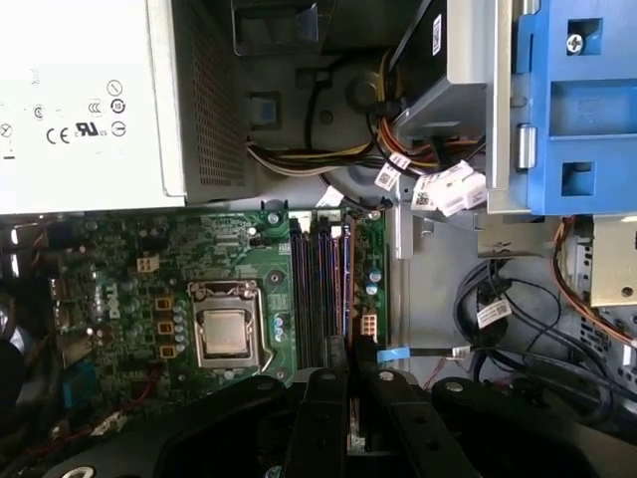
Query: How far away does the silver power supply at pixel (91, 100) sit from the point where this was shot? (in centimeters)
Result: 13.4 centimeters from the camera.
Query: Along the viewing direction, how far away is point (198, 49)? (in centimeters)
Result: Estimated at 15.8 centimeters.
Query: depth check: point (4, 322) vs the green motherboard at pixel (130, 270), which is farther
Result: The green motherboard at pixel (130, 270) sits farther back.
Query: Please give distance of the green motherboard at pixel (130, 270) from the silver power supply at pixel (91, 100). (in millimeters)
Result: It's about 173 millimeters.
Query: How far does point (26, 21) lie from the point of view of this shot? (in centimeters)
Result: Its depth is about 13.0 centimeters.
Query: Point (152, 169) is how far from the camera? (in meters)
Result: Its depth is about 0.137 meters.
